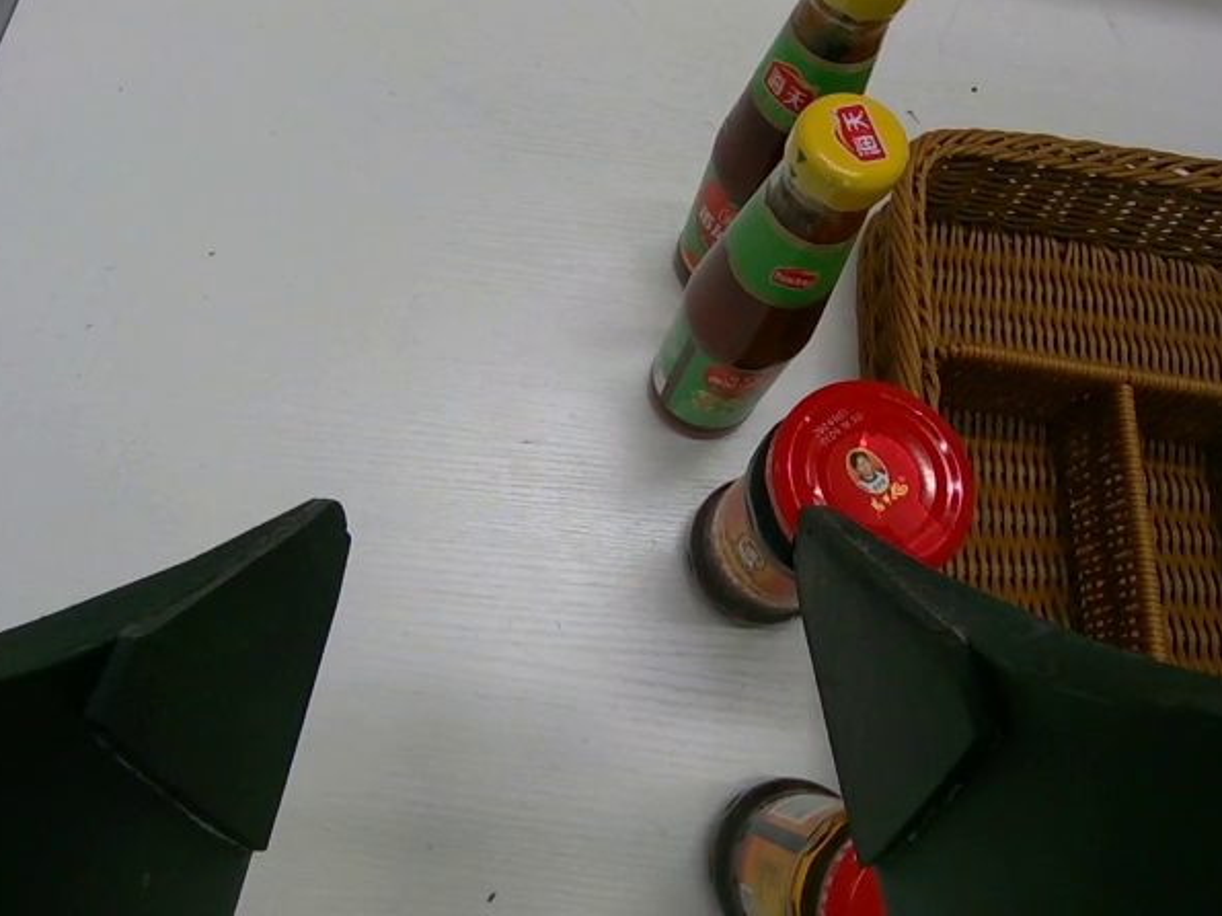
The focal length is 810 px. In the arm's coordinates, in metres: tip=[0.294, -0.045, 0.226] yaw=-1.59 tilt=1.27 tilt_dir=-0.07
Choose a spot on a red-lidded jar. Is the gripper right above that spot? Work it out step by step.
Red-lidded jar: at (859, 448)
Where the gripper would land: (512, 652)
Gap right in the picture ≈ 0.099 m
Gap up in the picture ≈ 0.048 m
Picture right, in the arm's axes = (cos(yaw), sin(yaw)) = (cos(-1.59), sin(-1.59)) = (-0.019, -1.000)
Picture up, in the arm's axes = (-sin(yaw), cos(yaw)) = (1.000, -0.019)
Move = gap right · picture right + gap up · picture up = 0.099 · (-0.019, -1.000) + 0.048 · (1.000, -0.019) = (0.046, -0.100) m
Goal = tip + move = (0.294, -0.045) + (0.046, -0.100) = (0.340, -0.145) m
Length of the move = √(0.046² + (-0.100)²) = 0.110 m
Lined up (within 0.02 m)? 0.110 ≥ 0.02, so no
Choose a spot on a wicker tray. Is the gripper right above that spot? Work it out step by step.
Wicker tray: at (1064, 290)
Where the gripper would land: (512, 652)
Gap right in the picture ≈ 0.290 m
Gap up in the picture ≈ 0.194 m
Picture right, in the arm's axes = (cos(yaw), sin(yaw)) = (cos(-1.59), sin(-1.59)) = (-0.019, -1.000)
Picture up, in the arm's axes = (-sin(yaw), cos(yaw)) = (1.000, -0.019)
Move = gap right · picture right + gap up · picture up = 0.290 · (-0.019, -1.000) + 0.194 · (1.000, -0.019) = (0.188, -0.294) m
Goal = tip + move = (0.294, -0.045) + (0.188, -0.294) = (0.482, -0.339) m
Length of the move = √(0.188² + (-0.294)²) = 0.349 m
Lined up (within 0.02 m)? 0.349 ≥ 0.02, so no
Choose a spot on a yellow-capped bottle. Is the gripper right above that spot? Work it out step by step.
Yellow-capped bottle: at (758, 294)
Where the gripper would land: (512, 652)
Gap right in the picture ≈ 0.073 m
Gap up in the picture ≈ 0.105 m
Picture right, in the arm's axes = (cos(yaw), sin(yaw)) = (cos(-1.59), sin(-1.59)) = (-0.019, -1.000)
Picture up, in the arm's axes = (-sin(yaw), cos(yaw)) = (1.000, -0.019)
Move = gap right · picture right + gap up · picture up = 0.073 · (-0.019, -1.000) + 0.105 · (1.000, -0.019) = (0.104, -0.075) m
Goal = tip + move = (0.294, -0.045) + (0.104, -0.075) = (0.398, -0.120) m
Length of the move = √(0.104² + (-0.075)²) = 0.128 m
Lined up (within 0.02 m)? 0.128 ≥ 0.02, so no
